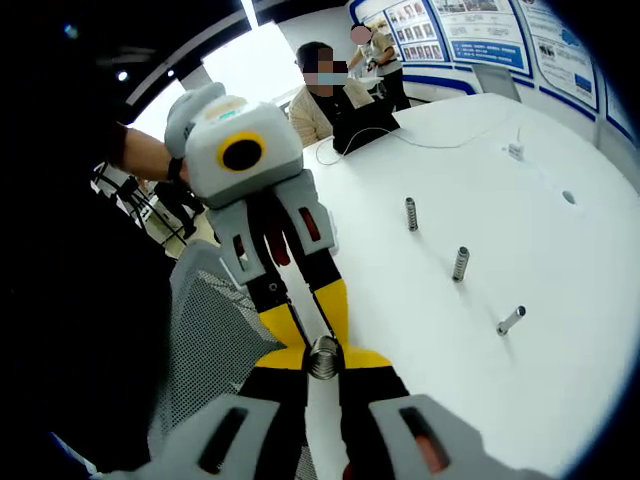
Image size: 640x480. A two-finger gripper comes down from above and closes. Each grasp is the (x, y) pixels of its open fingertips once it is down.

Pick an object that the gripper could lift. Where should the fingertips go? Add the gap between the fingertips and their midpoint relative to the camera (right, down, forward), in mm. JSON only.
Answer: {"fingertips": [[447, 255], [474, 278]], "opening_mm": 48, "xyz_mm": [163, 23, 213]}

